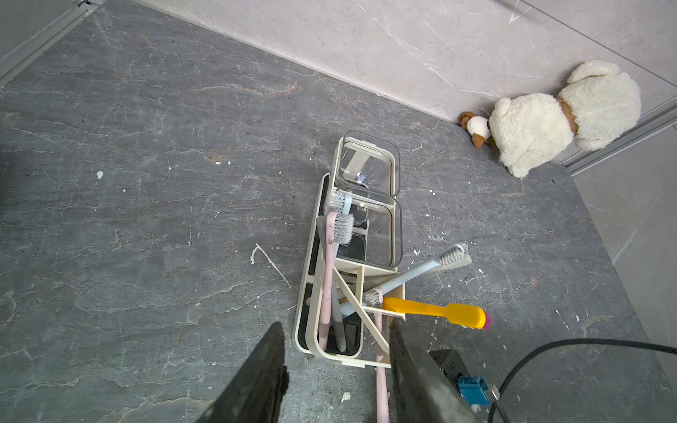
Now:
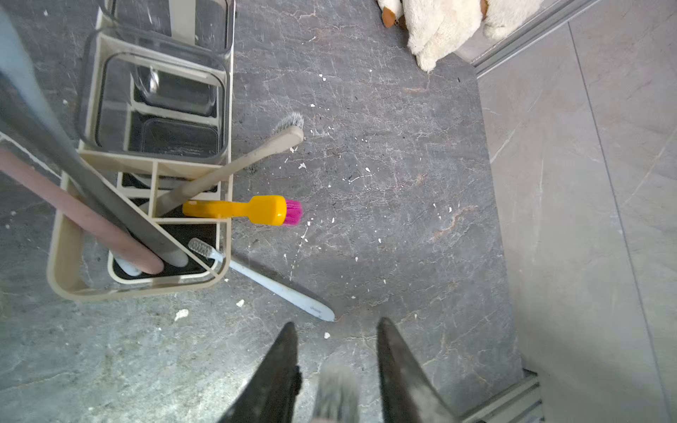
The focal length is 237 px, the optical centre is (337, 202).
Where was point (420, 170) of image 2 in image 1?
[533, 272]
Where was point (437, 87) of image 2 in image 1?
[533, 190]
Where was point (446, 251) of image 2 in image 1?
[585, 371]
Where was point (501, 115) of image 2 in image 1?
[612, 212]
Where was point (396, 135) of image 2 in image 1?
[502, 238]
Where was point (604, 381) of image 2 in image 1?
out of view
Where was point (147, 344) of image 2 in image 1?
[324, 420]
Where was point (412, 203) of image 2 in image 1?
[531, 308]
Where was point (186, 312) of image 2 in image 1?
[349, 395]
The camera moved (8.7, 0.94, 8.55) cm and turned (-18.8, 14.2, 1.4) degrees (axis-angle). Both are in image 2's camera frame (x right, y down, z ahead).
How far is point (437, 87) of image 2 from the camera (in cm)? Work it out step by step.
Match in image 1: (533, 190)
Lens distortion: small, but non-square pixels can throw off triangulation
Estimated depth ≈ 52.3 cm
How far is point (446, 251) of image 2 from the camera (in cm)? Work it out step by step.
Match in image 1: (585, 371)
Lens distortion: small, but non-square pixels can throw off triangulation
Estimated depth ≈ 43.7 cm
